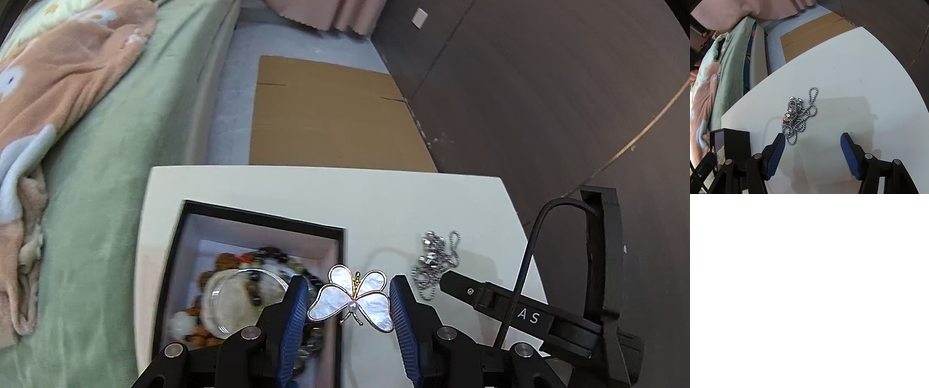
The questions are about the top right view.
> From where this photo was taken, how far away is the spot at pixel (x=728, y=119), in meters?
~0.227 m
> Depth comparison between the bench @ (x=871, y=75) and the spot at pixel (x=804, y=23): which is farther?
the spot at pixel (x=804, y=23)
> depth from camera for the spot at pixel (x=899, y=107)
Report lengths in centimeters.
~9.6 cm
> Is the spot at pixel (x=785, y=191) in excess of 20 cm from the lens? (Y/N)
N
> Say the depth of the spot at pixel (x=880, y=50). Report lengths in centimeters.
~12.7 cm
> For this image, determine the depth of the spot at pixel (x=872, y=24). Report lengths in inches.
~19.4 in
